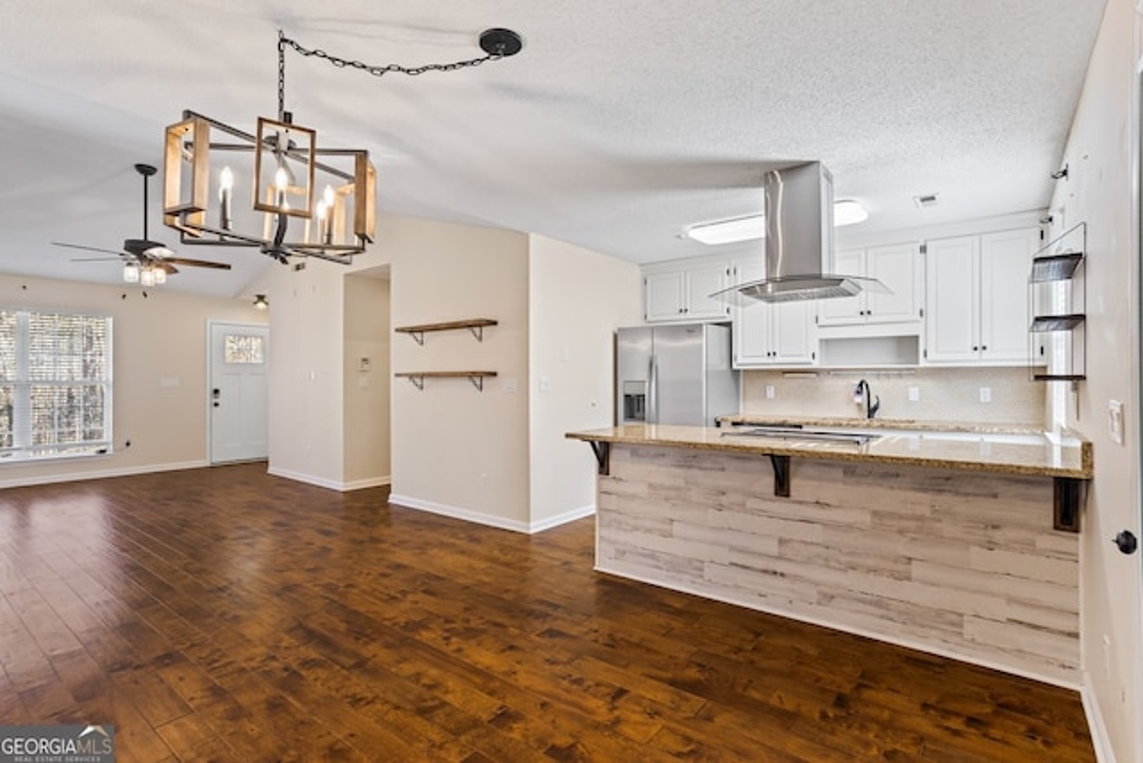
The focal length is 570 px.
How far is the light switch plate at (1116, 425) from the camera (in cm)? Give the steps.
Opposite edges: (1115, 400), (1117, 444)
True span ~ 12.6 cm
Span in pixels = sqrt((1117 - 1115)**2 + (444 - 400)**2) = 44 px
Distance from the camera = focal length * true span / span in pixels = 570 * 12.6 / 44 = 163.2 cm
